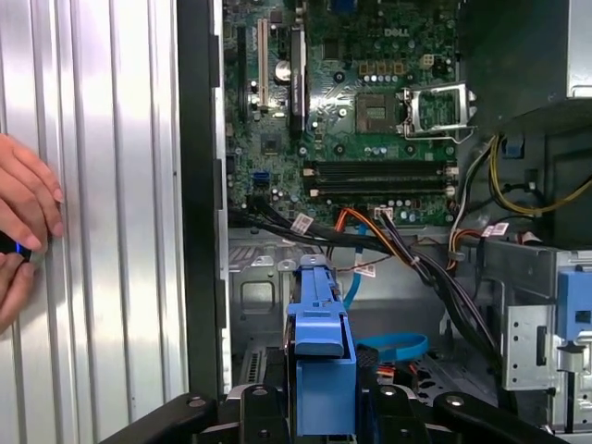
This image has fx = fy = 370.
Of the surface at <371, 281> and the surface at <410, 419>, the one in front from the camera's view is the surface at <410, 419>.
The picture puts the surface at <275, 329> at a depth of 406 mm.
In camera coordinates, the surface at <43, 381> has a depth of 402 mm.
